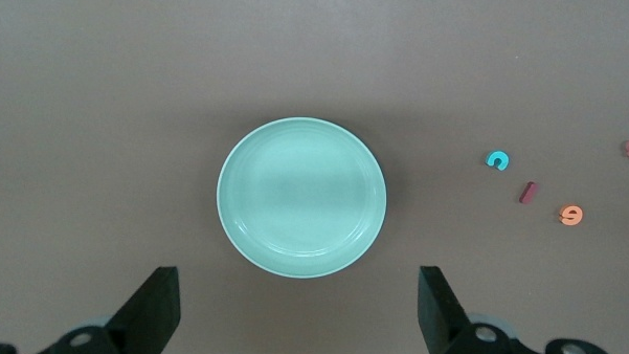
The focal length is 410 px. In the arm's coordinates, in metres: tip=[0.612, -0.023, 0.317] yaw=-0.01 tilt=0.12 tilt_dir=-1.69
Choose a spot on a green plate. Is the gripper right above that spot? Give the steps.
Green plate: pixel (300, 196)
Spot straight below the gripper: (319, 123)
Gap right in the picture ≈ -0.025 m
Gap up in the picture ≈ -0.094 m
Picture right, in the arm's axes = (cos(yaw), sin(yaw)) = (cos(-0.01), sin(-0.01)) = (1.000, -0.010)
Picture up, in the arm's axes = (-sin(yaw), cos(yaw)) = (0.010, 1.000)
Move = gap right × picture right + gap up × picture up = -0.025 × (1.000, -0.010) + (-0.094) × (0.010, 1.000) = (-0.026, -0.094) m
Goal = tip + move = (0.612, -0.023) + (-0.026, -0.094) = (0.586, -0.117) m
Length of the move = √((-0.026)² + (-0.094)²) = 0.098 m
Lined up (within 0.02 m)? 0.098 ≥ 0.02, so no
